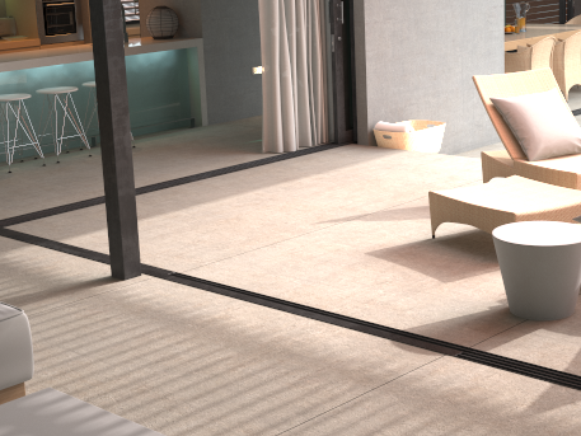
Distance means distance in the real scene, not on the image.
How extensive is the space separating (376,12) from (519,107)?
250cm

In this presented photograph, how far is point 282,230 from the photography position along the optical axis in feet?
23.9

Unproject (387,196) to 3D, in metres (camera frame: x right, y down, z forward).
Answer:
(0.70, -0.16, 8.12)

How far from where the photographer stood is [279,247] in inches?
272

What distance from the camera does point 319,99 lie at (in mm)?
10105

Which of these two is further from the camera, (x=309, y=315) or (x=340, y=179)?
(x=340, y=179)

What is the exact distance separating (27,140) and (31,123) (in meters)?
0.58

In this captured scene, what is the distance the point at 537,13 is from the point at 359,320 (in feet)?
47.7

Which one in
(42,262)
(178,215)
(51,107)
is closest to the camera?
(42,262)

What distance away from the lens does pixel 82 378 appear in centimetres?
487

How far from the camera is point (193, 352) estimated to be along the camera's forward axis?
5117mm

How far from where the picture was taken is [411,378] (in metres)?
4.72

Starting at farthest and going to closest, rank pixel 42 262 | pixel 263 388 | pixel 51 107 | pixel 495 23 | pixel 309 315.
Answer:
pixel 495 23 → pixel 51 107 → pixel 42 262 → pixel 309 315 → pixel 263 388

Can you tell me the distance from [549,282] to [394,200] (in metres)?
2.77

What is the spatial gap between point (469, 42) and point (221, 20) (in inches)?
100.0

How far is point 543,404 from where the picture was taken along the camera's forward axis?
14.4 feet

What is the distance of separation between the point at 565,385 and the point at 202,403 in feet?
4.79

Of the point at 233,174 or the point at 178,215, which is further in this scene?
the point at 233,174

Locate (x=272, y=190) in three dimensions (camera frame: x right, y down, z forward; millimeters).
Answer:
(-136, -213, 8504)

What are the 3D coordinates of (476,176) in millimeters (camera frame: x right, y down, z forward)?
(1427, -324, 8666)

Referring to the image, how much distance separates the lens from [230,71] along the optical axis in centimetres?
1174

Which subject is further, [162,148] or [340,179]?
[162,148]

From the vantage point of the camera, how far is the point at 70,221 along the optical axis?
7.80 metres
